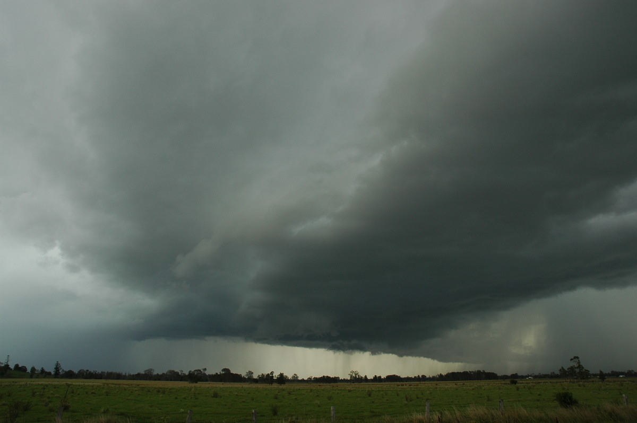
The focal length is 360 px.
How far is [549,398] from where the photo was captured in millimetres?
57281

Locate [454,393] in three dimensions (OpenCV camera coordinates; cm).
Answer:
(2933, 3931, 7781)

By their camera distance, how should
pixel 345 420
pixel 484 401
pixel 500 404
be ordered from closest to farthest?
pixel 500 404, pixel 345 420, pixel 484 401

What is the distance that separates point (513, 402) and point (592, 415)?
31111mm

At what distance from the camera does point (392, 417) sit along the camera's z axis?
30672mm

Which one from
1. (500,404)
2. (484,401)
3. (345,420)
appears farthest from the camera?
(484,401)

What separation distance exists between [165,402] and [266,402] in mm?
15899

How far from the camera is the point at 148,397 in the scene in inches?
2552

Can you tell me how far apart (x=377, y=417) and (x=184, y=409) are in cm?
2561

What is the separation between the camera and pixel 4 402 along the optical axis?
47312mm

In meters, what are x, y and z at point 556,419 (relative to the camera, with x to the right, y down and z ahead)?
(14.50, 12.66, 21.92)

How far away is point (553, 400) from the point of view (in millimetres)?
51781

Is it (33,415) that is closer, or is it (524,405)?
(33,415)

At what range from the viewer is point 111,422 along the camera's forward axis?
78.4ft

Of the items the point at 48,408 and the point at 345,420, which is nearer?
the point at 345,420

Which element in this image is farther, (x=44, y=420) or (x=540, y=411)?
(x=44, y=420)

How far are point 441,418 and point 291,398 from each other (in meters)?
47.9

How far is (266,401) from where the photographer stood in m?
60.9

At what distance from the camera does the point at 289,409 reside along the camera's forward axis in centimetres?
4816

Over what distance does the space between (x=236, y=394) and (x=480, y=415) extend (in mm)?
64494

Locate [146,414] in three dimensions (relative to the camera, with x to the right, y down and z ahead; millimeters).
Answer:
(-19894, 23511, 41562)

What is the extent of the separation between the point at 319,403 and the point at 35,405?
126 ft

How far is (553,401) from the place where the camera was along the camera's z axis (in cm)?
5053
